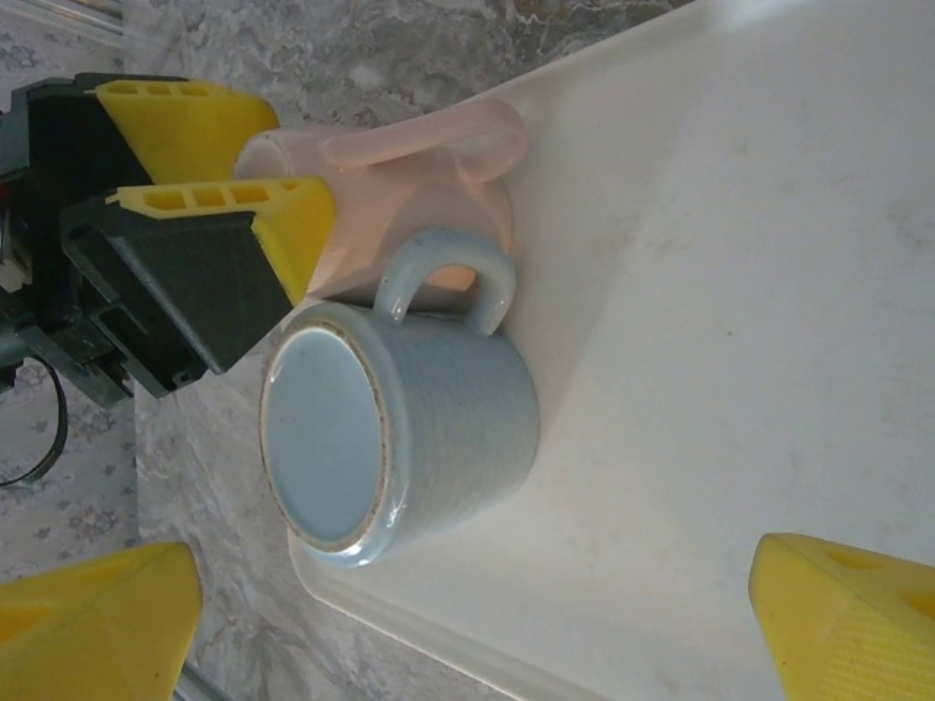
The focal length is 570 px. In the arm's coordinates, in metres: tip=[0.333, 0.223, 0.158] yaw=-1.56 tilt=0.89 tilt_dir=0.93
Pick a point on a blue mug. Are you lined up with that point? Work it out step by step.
Blue mug: at (437, 424)
Going straight down, the gripper lands at: (758, 465)
Error right in the picture ≈ -0.087 m
Error up in the picture ≈ 0.015 m
Picture right, in the arm's axes = (cos(yaw), sin(yaw)) = (cos(-1.56), sin(-1.56)) = (0.011, -1.000)
Picture up, in the arm's axes = (-sin(yaw), cos(yaw)) = (1.000, 0.011)
Move = error right * picture right + error up * picture up = -0.087 * (0.011, -1.000) + 0.015 * (1.000, 0.011) = (0.014, 0.087) m
Target = tip + move = (0.333, 0.223) + (0.014, 0.087) = (0.347, 0.310) m
Distance to move = sqrt(0.014^2 + 0.087^2) = 0.088 m
Lined up (within 0.02 m)? 0.088 >= 0.02, so no
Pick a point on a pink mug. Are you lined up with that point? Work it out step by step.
Pink mug: at (424, 161)
Going straight down, the gripper lands at: (758, 465)
Error right in the picture ≈ -0.101 m
Error up in the picture ≈ 0.118 m
Picture right, in the arm's axes = (cos(yaw), sin(yaw)) = (cos(-1.56), sin(-1.56)) = (0.011, -1.000)
Picture up, in the arm's axes = (-sin(yaw), cos(yaw)) = (1.000, 0.011)
Move = error right * picture right + error up * picture up = -0.101 * (0.011, -1.000) + 0.118 * (1.000, 0.011) = (0.117, 0.102) m
Target = tip + move = (0.333, 0.223) + (0.117, 0.102) = (0.450, 0.325) m
Distance to move = sqrt(0.117^2 + 0.102^2) = 0.155 m
Lined up (within 0.02 m)? 0.155 >= 0.02, so no
